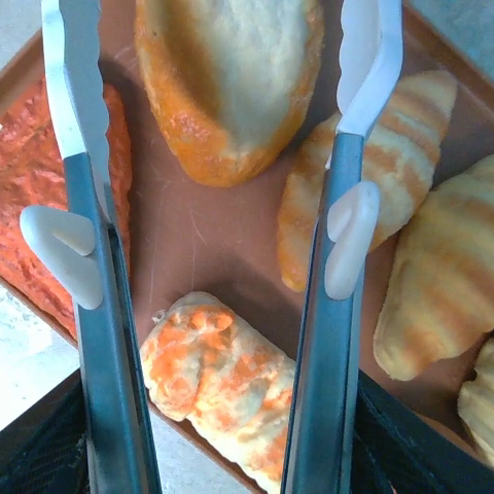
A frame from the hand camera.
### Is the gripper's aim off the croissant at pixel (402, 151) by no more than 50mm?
No.

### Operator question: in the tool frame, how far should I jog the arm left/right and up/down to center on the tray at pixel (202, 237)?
Left 8mm, down 29mm.

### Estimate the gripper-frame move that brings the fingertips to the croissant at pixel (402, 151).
Right 88mm, up 24mm, forward 120mm.

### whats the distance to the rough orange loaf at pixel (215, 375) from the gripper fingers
95mm.

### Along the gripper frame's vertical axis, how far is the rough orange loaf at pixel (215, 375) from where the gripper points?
Down 67mm.

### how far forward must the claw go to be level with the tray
136mm.

